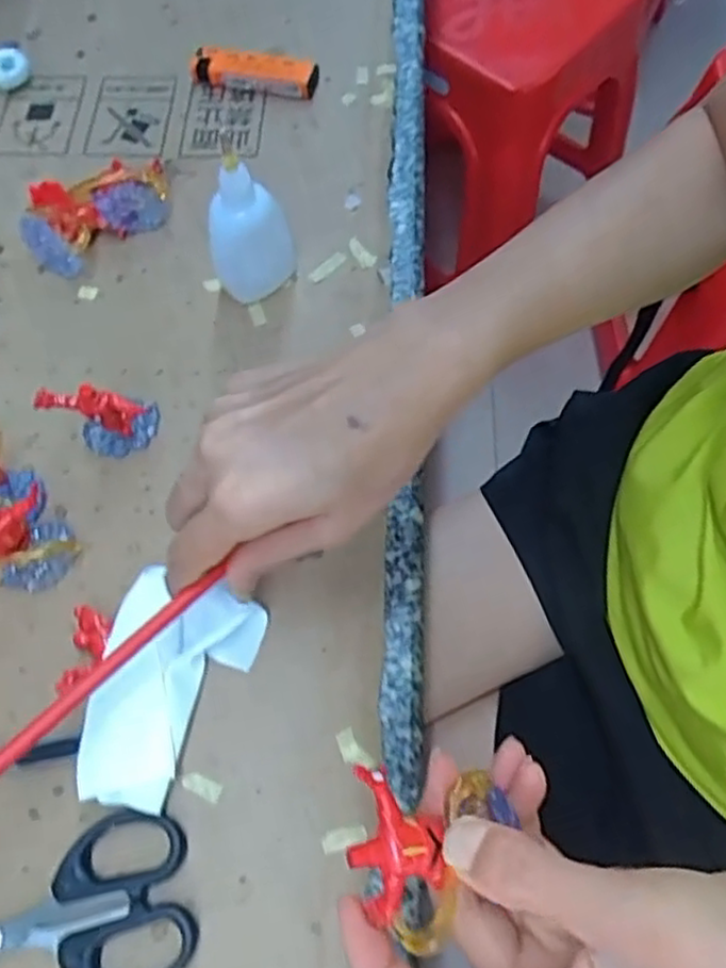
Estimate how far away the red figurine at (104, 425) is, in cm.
37.0
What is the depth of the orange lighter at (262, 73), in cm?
47.7
